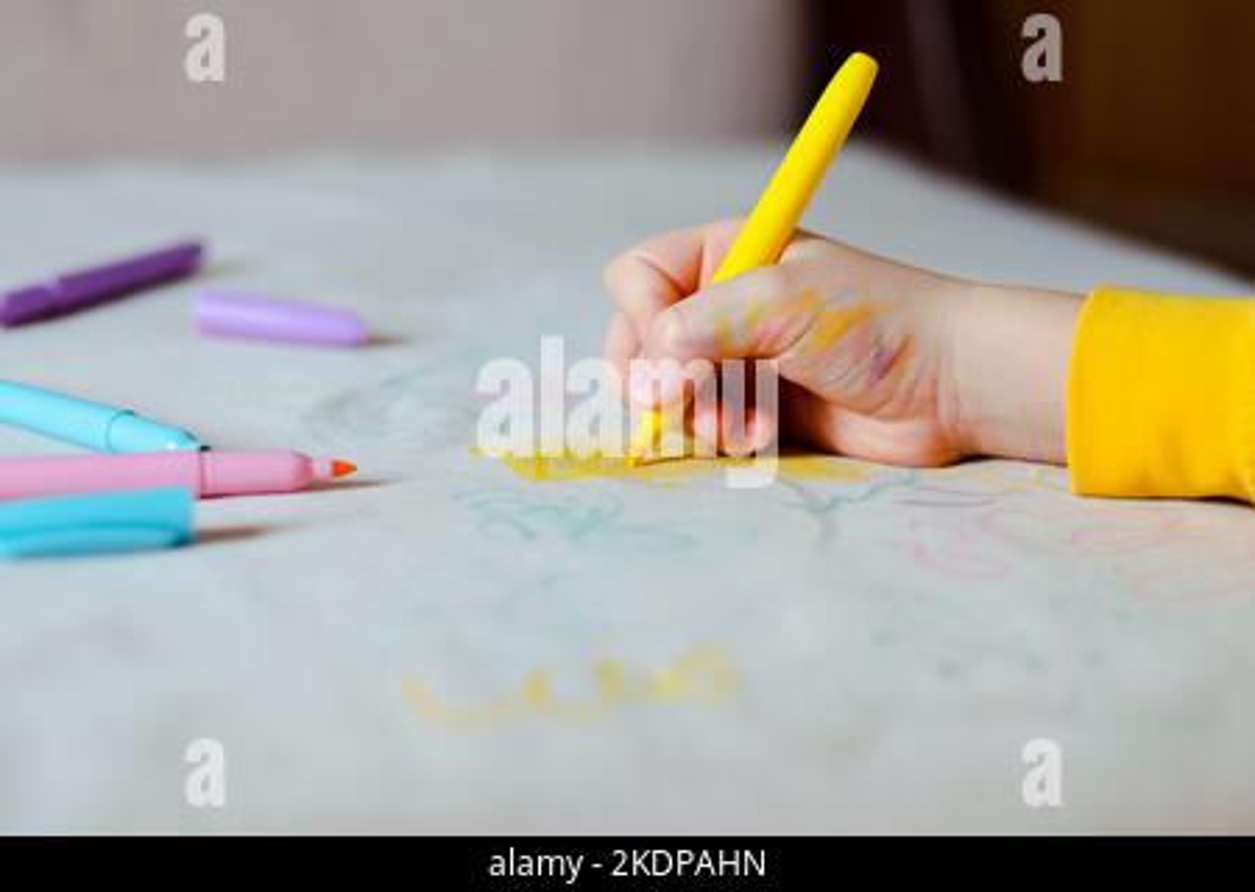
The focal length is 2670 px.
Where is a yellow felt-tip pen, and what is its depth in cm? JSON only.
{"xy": [787, 196], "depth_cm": 70.6}
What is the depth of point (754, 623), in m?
0.60
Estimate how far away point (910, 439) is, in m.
0.71
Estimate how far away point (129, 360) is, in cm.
79.5
